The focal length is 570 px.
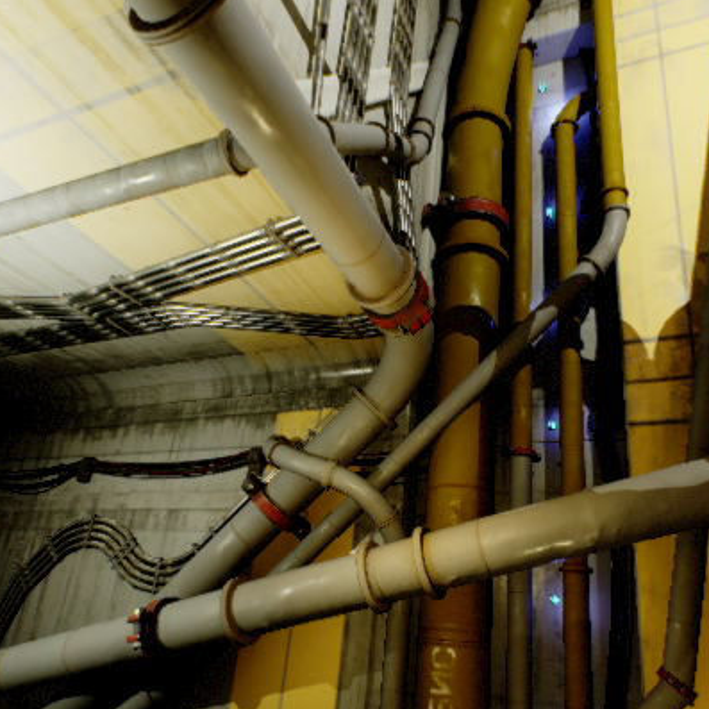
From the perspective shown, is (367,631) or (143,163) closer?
(143,163)

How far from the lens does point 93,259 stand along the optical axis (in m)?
6.26

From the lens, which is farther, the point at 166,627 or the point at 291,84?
the point at 166,627

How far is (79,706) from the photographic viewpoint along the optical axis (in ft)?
20.0

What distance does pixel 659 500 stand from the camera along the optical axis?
3997mm

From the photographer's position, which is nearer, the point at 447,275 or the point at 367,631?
the point at 367,631

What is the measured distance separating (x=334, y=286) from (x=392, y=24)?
3.49 meters

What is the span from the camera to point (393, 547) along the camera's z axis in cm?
484

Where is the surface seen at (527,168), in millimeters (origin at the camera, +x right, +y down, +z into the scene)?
(2319, -2393, 7728)

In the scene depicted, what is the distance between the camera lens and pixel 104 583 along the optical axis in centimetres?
761

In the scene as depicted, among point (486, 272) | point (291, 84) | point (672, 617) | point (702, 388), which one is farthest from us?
point (486, 272)

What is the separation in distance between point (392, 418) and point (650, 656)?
3.39m

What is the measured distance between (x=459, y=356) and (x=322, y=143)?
3.17m

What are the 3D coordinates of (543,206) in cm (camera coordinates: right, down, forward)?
(258, -195, 781)

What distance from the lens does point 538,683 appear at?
5.16m

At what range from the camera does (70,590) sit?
782 cm

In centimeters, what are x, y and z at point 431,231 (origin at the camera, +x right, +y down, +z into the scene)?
(103, -154, 761)

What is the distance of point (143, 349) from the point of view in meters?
8.02

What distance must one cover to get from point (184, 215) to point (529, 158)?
15.5 feet

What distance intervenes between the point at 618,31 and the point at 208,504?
835 cm

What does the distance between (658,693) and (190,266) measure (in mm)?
5625

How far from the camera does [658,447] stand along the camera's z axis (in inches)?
208

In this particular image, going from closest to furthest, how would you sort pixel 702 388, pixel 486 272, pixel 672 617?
pixel 672 617, pixel 702 388, pixel 486 272
